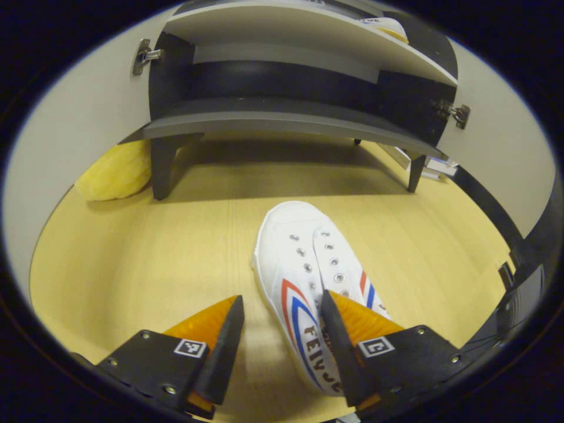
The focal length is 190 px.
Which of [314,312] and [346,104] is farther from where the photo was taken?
[346,104]

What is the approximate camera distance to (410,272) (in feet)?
0.57

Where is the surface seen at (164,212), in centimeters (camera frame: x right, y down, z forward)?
(-14.0, 0.1, 19.4)

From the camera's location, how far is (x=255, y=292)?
0.481 ft

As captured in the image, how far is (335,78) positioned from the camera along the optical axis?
325 mm

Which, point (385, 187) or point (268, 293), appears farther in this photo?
point (385, 187)

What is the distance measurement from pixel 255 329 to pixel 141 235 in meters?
0.16

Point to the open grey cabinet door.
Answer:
[82, 129]

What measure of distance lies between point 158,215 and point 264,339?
0.19 m

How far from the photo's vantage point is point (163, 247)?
0.531 feet

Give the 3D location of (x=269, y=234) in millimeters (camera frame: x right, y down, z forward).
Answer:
(-11, 23, 163)

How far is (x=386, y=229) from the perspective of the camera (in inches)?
8.73

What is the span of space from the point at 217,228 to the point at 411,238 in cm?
25.2

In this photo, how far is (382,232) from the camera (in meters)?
0.22

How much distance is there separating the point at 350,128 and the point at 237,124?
10.8 cm

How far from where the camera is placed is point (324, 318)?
0.11 metres

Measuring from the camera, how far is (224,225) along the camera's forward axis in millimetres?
194

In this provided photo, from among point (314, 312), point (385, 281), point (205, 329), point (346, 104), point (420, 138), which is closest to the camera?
point (205, 329)
